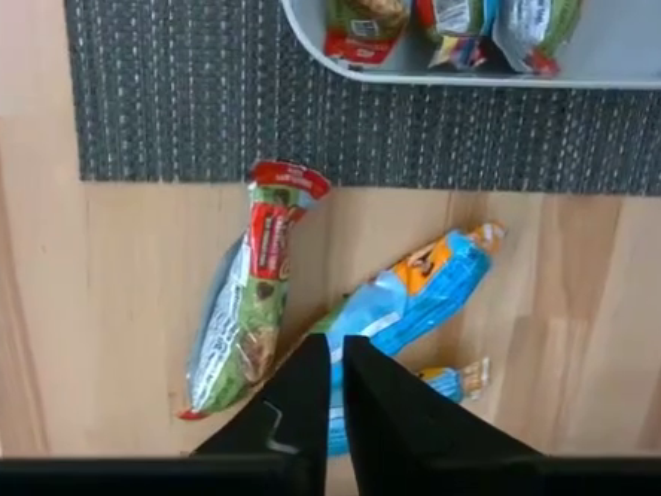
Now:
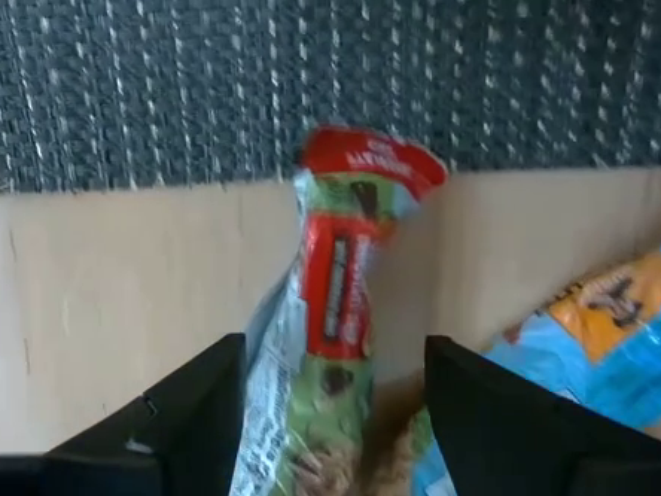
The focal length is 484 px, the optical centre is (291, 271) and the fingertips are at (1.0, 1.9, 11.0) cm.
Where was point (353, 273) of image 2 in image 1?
[275, 234]
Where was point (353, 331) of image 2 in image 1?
[274, 264]
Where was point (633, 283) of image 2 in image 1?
[431, 253]
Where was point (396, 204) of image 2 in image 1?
[300, 201]
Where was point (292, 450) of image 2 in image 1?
[241, 333]
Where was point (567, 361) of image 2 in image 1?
[398, 295]
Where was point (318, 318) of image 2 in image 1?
[256, 256]
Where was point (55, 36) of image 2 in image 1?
[125, 97]
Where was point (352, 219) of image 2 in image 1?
[274, 207]
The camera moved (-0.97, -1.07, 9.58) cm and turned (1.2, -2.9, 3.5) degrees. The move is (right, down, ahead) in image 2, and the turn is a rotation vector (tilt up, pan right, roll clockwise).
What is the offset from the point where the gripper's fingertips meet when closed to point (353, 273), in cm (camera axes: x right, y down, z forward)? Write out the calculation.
Match in image 1: (275, 234)
Lens distortion: small
With the camera's turn undone = (275, 234) rotated by (-1.2, 2.9, -3.5) degrees = (298, 244)
Shift in x = 298 - 353 = -55 px
Pixels from centre = 298 - 291 = 7 px
Depth = (focal length · move right - pixels from centre · move ahead) / shift = (484 · (-0.97) - 7 · 9.58) / (-55) = (-469.48 - 67.06) / (-55) = -536.54 / (-55) = 9.8 cm
Right of the camera = (x - centre x) · depth / focal length = (353 - 291) · 9.8 / 484 = 1.3 cm
Down from the camera = (y - centre y) · depth / focal length = (273 - 271) · 9.8 / 484 = 0.0 cm
From the fingertips = (right, down, depth) - fingertips = (1.3, 0.0, 9.8) - (1.0, 1.9, 11.0) = (0.3, -1.9, -1.2) cm
Would the fingertips close on that exact spot? no
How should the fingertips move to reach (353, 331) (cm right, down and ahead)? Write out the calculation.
Match in image 1: (274, 264)
Lens distortion: small
With the camera's turn undone = (274, 264) rotated by (-1.2, 2.9, -3.5) degrees = (298, 274)
Shift in y = 274 - 331 = -57 px
Pixels from centre = 274 - 271 = 3 px
Depth = (focal length · move down - pixels from centre · move ahead) / shift = (484 · (-1.07) - 3 · 9.58) / (-57) = (-517.88 - 28.74) / (-57) = -546.62 / (-57) = 9.6 cm
Right of the camera = (x - centre x) · depth / focal length = (353 - 291) · 9.6 / 484 = 1.2 cm
Down from the camera = (y - centre y) · depth / focal length = (331 - 271) · 9.6 / 484 = 1.2 cm
From the fingertips = (right, down, depth) - fingertips = (1.2, 1.2, 9.6) - (1.0, 1.9, 11.0) = (0.2, -0.7, -1.4) cm
Would the fingertips close on that exact spot? maybe
